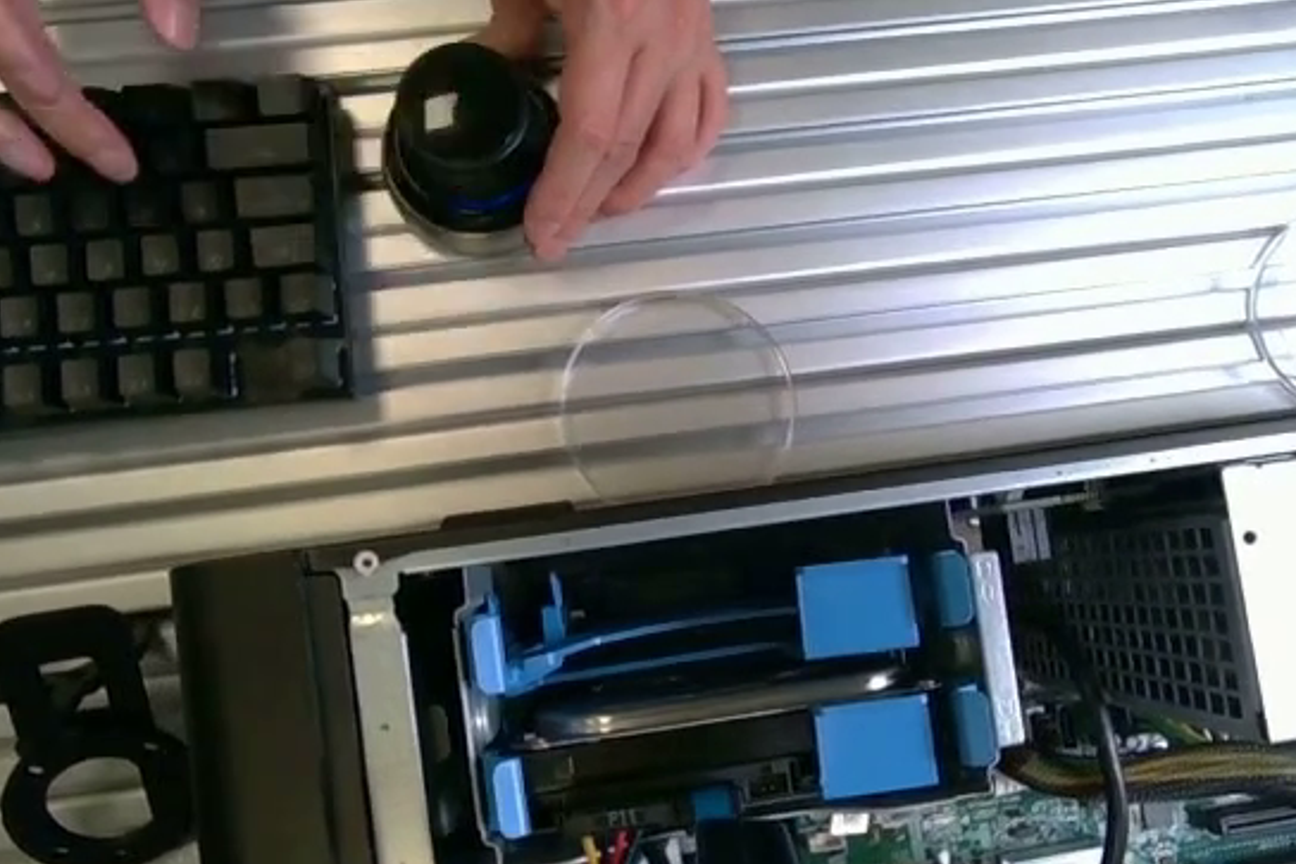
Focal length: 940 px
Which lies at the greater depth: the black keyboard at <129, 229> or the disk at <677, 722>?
black keyboard
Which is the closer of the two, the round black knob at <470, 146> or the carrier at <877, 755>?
carrier
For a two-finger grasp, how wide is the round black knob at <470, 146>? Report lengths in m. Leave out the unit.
0.056
